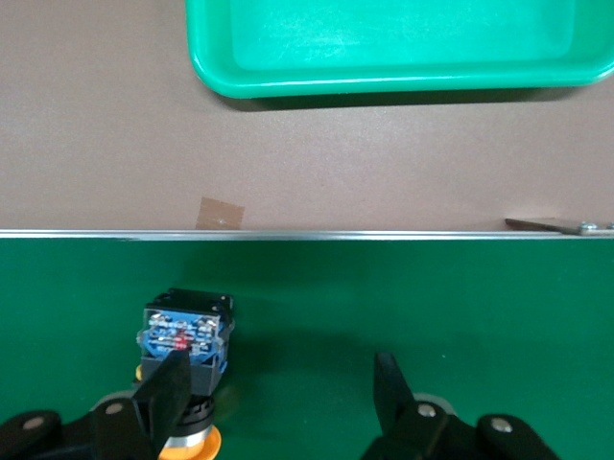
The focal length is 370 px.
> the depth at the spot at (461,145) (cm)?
approx. 23.8 centimeters
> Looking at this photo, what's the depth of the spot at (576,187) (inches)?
approx. 9.4 inches
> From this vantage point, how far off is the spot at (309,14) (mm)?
approx. 230 millimeters
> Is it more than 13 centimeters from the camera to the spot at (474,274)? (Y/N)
Y
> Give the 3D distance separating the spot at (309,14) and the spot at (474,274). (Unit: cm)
approx. 18.3 centimeters
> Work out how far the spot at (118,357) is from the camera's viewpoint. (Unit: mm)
approx. 188 millimeters
